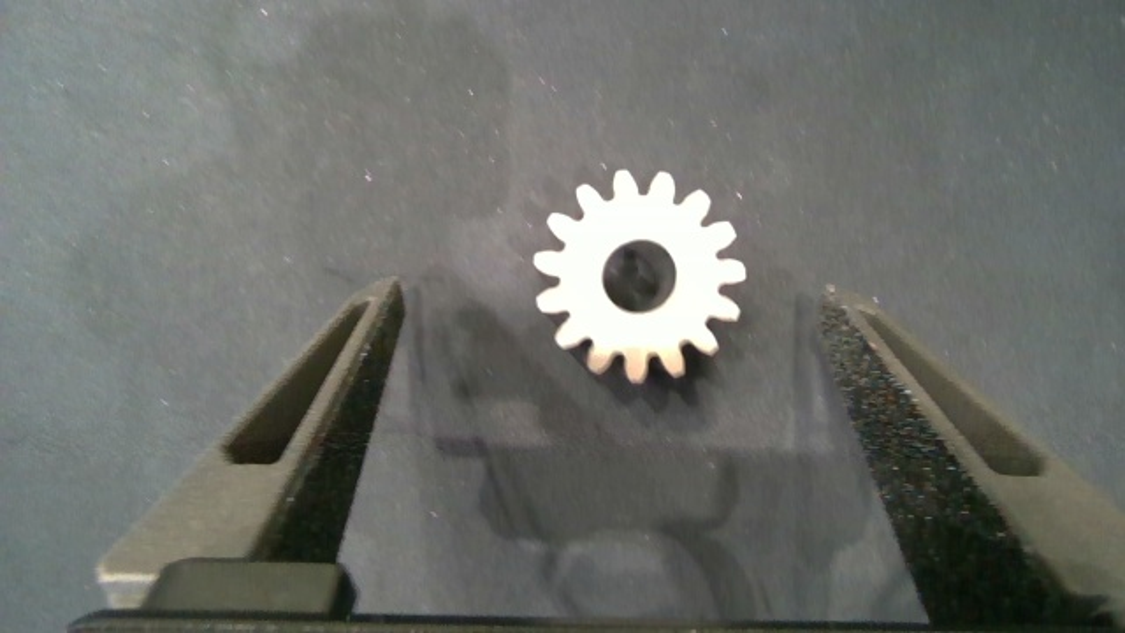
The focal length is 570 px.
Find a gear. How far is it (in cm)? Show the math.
Position in the image: (635, 218)
Edges: (554, 276), (744, 276)
Apparent span = 744 - 554 = 190 px
Physical span ≈ 3.9 cm
Depth = focal length · physical span / apparent span = 570 · 3.9 / 190 = 11.7 cm
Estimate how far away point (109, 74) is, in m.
0.14
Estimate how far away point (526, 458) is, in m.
0.14
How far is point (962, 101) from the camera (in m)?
0.14
